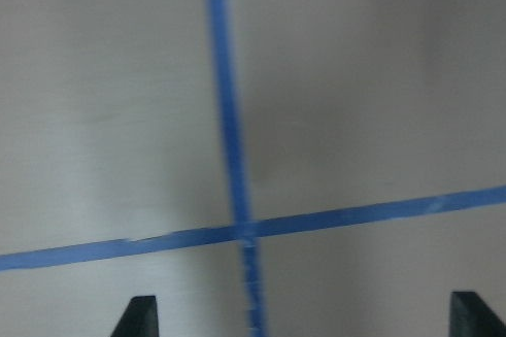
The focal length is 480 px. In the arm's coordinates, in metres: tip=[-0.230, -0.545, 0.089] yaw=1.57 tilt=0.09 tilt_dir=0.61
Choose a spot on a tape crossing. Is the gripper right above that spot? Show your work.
Tape crossing: pixel (242, 230)
Spot straight below the gripper: (277, 206)
Offset right in the image ≈ -0.019 m
Offset up in the image ≈ -0.012 m
Image right, in the arm's axes = (cos(yaw), sin(yaw)) = (cos(1.57), sin(1.57)) = (0.001, 1.000)
Image up, in the arm's axes = (-sin(yaw), cos(yaw)) = (-1.000, 0.001)
Move = offset right × image right + offset up × image up = -0.019 × (0.001, 1.000) + (-0.012) × (-1.000, 0.001) = (0.012, -0.019) m
Target = tip + move = (-0.230, -0.545) + (0.012, -0.019) = (-0.218, -0.564) m
Distance to move = √(0.012² + (-0.019)²) = 0.022 m
Lined up (within 0.02 m)? 0.022 ≥ 0.02, so no
